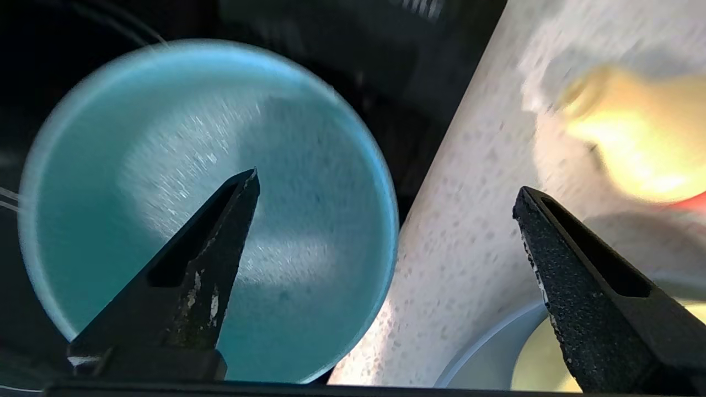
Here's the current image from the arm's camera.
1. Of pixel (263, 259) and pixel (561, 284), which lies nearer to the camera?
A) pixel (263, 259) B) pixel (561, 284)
B
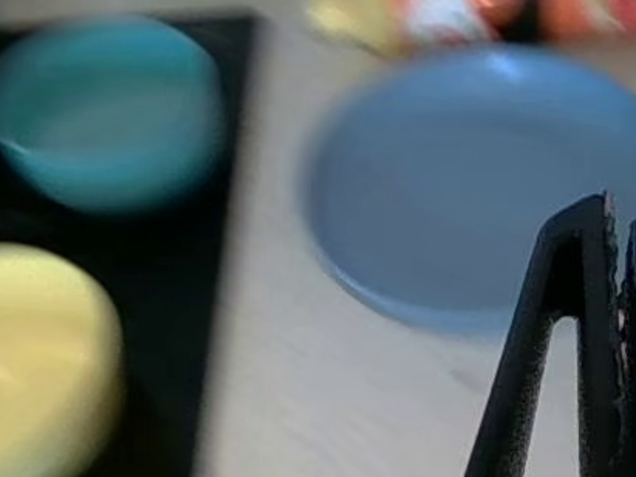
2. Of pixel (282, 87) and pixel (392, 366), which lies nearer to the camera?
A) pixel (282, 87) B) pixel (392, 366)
B
